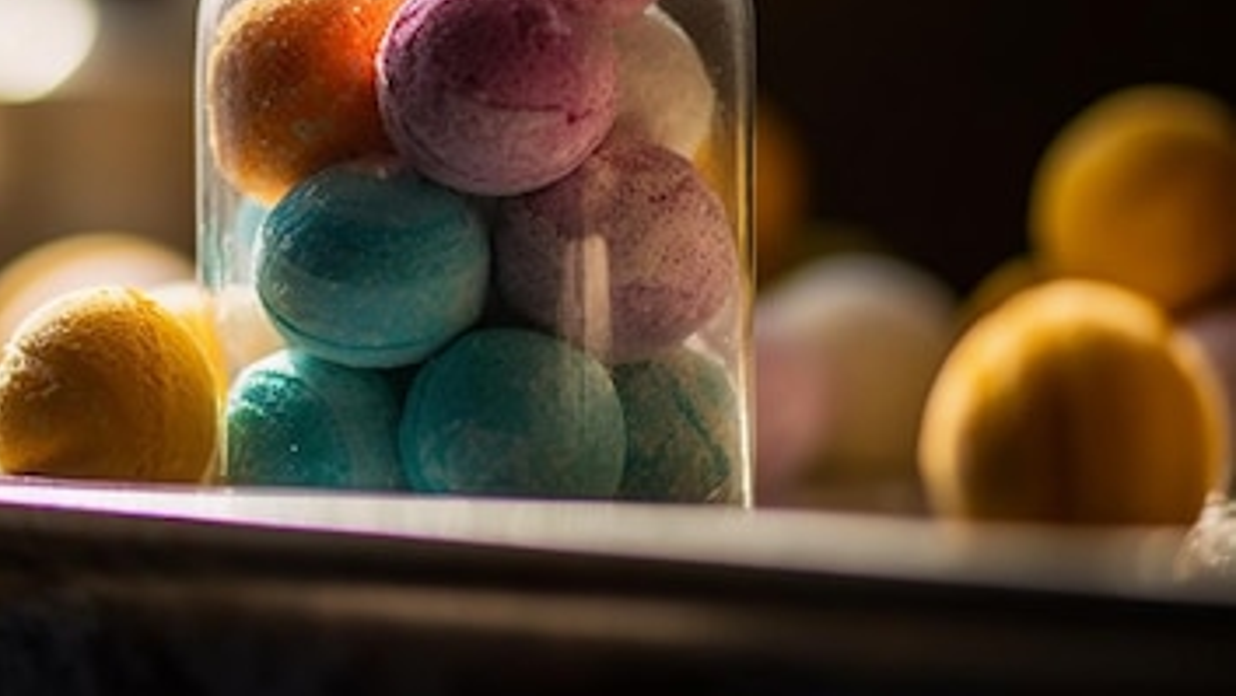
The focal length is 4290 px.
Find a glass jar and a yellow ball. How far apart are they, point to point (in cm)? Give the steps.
Glass jar: pixel (484, 138), depth ≈ 84.0 cm
Yellow ball: pixel (1073, 414), depth ≈ 92.4 cm
Offset across the image ≈ 14.7 cm
Depth offset = 92.4 - 84.0 = 8.4 cm
Total distance = √(offset across the image² + depth offset²) = √(14.7² + 8.4²) = 16.9 cm
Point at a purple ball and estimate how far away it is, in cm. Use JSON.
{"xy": [618, 253], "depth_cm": 84.9}
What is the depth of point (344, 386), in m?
0.859
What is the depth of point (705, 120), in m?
0.890
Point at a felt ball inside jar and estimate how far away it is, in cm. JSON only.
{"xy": [498, 78], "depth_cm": 83.7}
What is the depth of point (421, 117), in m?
0.844
